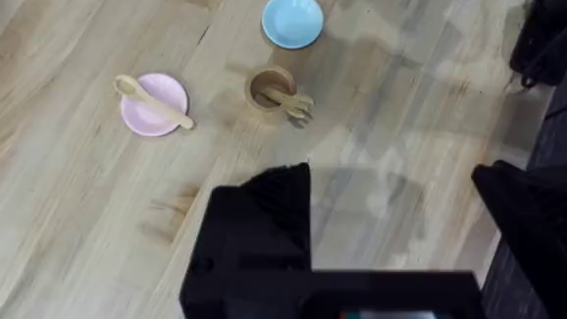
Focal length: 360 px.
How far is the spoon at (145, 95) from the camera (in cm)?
45.3
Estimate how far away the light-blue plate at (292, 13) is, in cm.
46.0
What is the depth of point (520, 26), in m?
0.486
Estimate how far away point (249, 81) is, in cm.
39.9
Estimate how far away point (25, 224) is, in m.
0.415
